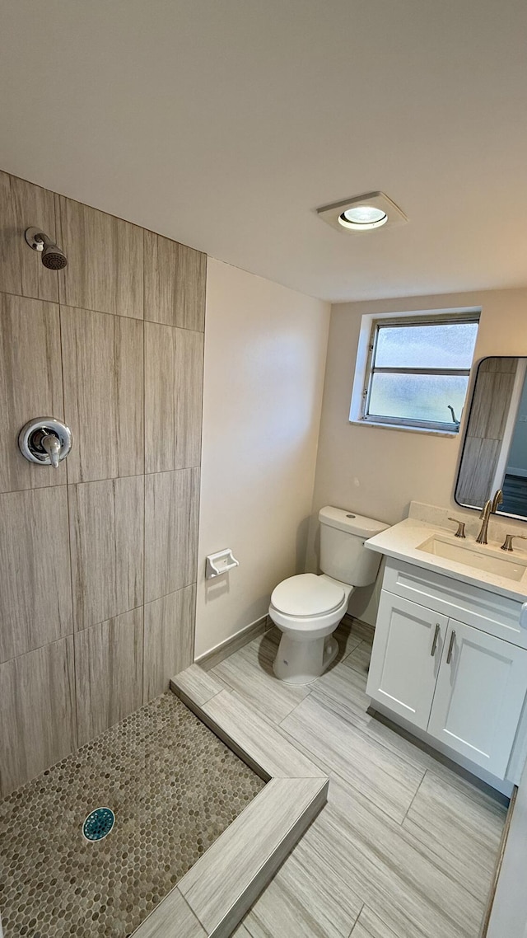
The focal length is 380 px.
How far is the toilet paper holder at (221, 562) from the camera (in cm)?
203.3
